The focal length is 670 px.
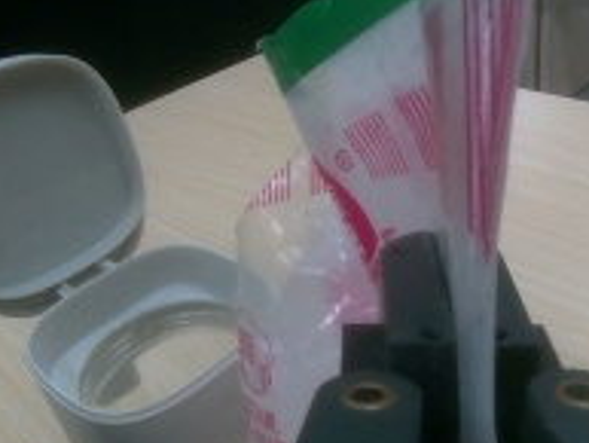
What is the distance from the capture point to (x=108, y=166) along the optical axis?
0.252m

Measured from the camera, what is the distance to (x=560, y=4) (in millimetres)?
1710

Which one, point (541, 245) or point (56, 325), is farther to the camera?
point (541, 245)

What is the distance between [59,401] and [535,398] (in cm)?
17.4

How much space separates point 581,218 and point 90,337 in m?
0.292

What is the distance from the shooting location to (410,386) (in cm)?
7.2

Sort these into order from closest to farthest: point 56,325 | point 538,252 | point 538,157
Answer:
point 56,325 < point 538,252 < point 538,157

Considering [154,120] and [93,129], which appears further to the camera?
[154,120]

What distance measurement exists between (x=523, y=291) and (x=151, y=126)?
39.0cm

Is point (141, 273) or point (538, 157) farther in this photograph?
point (538, 157)

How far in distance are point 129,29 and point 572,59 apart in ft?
4.442

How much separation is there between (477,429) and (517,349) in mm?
11

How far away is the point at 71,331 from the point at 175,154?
34.1 cm

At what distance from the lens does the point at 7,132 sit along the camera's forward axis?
223 millimetres

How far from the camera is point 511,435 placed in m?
0.074

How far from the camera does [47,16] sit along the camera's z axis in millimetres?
927

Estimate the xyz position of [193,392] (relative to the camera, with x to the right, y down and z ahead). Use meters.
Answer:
(-0.028, 0.050, 0.196)

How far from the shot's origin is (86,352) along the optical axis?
0.235 meters

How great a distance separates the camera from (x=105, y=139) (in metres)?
0.249

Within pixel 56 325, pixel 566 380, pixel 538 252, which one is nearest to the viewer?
pixel 566 380

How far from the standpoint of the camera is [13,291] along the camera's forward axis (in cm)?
23.3

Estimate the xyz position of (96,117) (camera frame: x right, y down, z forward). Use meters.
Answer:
(-0.069, -0.036, 0.244)

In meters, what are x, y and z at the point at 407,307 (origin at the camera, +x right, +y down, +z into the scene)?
(0.015, 0.011, 0.087)
